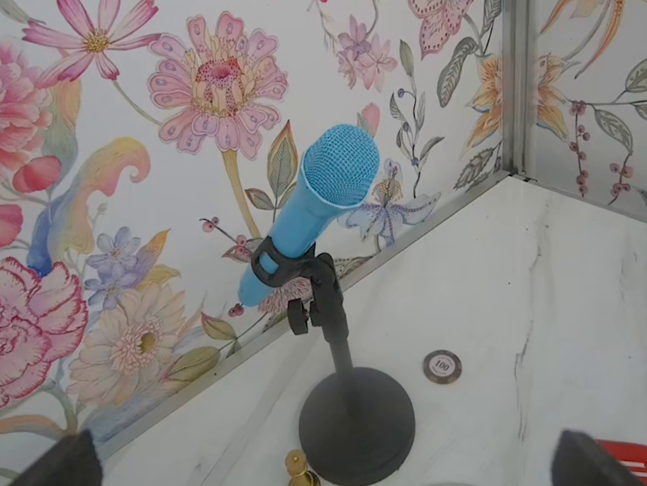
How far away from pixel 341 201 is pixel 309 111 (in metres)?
0.28

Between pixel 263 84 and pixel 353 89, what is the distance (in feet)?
0.42

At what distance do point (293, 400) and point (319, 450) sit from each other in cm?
7.5

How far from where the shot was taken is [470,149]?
0.77 m

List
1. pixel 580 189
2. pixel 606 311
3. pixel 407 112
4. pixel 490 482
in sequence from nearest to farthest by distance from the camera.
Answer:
pixel 490 482, pixel 606 311, pixel 407 112, pixel 580 189

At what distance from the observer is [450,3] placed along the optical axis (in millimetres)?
634

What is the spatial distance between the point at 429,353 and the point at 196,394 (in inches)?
10.52

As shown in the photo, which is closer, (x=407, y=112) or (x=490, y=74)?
(x=407, y=112)

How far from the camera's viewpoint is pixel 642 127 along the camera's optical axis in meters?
0.65

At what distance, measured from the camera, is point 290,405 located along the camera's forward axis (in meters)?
0.52

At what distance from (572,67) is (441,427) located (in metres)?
0.53

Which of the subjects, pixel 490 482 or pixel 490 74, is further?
pixel 490 74

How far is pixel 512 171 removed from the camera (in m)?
0.84

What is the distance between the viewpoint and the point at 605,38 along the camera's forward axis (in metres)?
0.63

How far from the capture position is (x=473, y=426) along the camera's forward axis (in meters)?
0.46

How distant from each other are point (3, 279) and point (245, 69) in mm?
290

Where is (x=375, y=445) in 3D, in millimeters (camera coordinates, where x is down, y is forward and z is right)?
(167, 448, 47)

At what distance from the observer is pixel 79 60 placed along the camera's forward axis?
40.1 cm

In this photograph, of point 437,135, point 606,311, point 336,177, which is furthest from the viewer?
point 437,135

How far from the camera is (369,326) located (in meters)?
0.58

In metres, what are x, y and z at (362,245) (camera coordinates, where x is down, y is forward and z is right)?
(-0.001, 0.690, 0.057)

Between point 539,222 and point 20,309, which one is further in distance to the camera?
point 539,222

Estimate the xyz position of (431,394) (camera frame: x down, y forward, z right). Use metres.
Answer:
(0.140, 0.496, 0.109)
